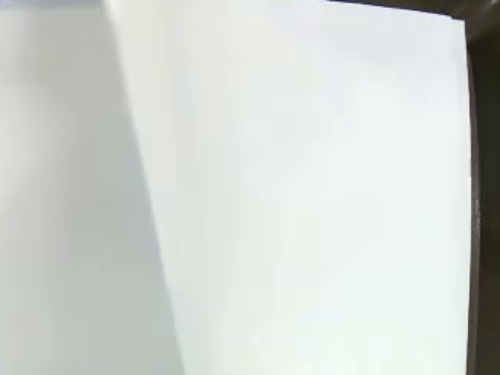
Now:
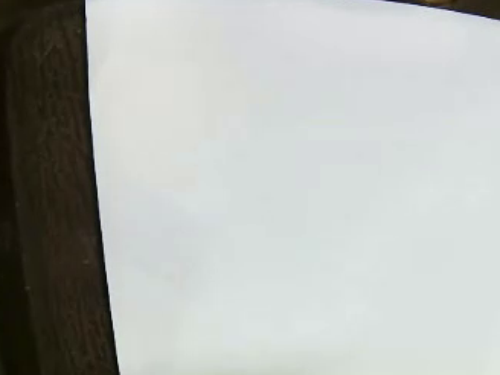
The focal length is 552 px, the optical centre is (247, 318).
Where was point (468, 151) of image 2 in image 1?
[343, 142]
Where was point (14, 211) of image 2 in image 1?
out of view
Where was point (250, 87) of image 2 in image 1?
[104, 95]
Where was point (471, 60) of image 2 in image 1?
[345, 47]
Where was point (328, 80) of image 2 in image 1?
[186, 80]
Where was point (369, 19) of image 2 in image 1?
[231, 13]
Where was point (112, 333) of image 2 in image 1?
out of view
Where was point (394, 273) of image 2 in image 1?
[267, 273]
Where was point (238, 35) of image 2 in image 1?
[90, 43]
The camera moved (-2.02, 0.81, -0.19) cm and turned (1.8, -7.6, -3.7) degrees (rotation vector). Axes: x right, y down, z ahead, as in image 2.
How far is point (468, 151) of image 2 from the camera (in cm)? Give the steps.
Same point in image 1: (343, 142)
Lens distortion: too large to triangulate
Estimated depth ~ 20.3 cm
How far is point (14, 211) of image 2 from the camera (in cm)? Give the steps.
Same point in image 1: out of view, so can't triangulate
Estimated depth ~ 15.7 cm
